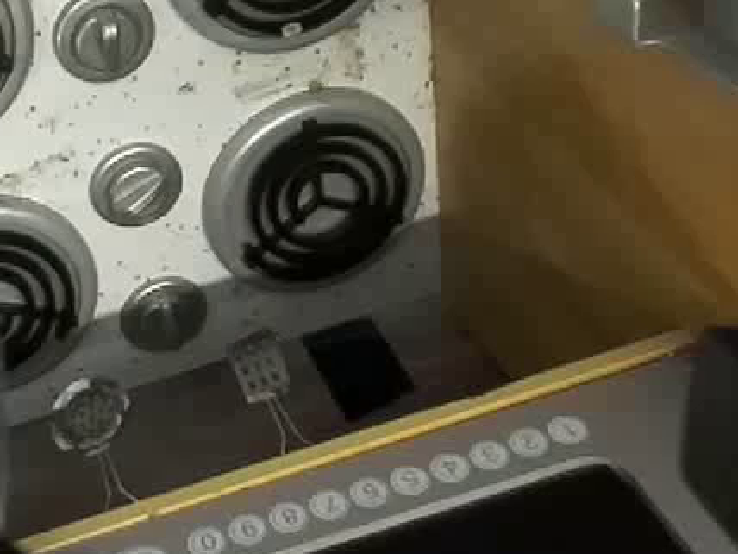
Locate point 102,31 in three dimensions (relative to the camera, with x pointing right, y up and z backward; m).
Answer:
(-0.135, 0.125, -0.628)

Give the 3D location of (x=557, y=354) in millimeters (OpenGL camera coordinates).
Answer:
(94, -39, -679)

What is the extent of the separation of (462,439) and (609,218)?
0.432 feet

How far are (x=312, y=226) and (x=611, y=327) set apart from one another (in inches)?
7.97

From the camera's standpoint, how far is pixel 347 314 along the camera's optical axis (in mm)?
796

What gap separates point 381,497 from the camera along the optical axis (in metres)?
0.496

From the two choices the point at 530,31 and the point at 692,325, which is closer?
the point at 692,325

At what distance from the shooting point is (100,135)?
26.19 inches

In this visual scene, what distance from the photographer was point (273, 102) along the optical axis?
694 mm

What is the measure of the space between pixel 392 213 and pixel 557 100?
7.29 inches

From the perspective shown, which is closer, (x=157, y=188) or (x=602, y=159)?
(x=602, y=159)

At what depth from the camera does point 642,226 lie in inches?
22.09

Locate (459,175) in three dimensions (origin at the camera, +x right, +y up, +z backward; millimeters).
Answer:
(49, 58, -731)

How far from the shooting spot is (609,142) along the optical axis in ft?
1.848

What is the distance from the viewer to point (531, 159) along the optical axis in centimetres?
63.8

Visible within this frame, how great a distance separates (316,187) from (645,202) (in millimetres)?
230

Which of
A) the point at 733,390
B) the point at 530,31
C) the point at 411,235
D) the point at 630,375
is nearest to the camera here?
the point at 733,390

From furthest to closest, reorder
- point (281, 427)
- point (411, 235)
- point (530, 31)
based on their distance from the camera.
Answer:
point (411, 235), point (281, 427), point (530, 31)

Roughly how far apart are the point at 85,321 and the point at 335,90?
0.643 feet

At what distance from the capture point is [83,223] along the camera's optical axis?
0.691m

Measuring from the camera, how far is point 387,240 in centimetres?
77.2

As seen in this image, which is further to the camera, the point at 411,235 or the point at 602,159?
the point at 411,235

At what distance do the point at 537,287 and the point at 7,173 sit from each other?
283mm
